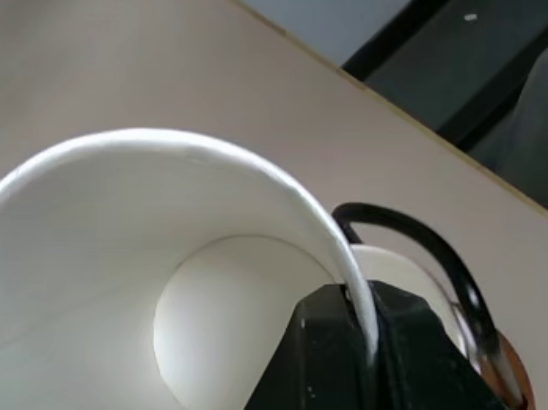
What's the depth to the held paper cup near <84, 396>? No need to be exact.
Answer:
119 mm.
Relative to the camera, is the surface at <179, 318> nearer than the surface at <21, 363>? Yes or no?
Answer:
No.
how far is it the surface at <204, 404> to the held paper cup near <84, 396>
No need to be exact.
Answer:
34 mm.
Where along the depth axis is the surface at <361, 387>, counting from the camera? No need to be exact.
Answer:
66 mm.
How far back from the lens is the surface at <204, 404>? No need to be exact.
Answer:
144 mm.
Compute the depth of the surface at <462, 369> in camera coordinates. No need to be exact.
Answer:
67 mm.
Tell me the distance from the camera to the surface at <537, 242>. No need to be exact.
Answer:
285 mm.
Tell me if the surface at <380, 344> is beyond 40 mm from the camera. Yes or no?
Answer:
Yes.
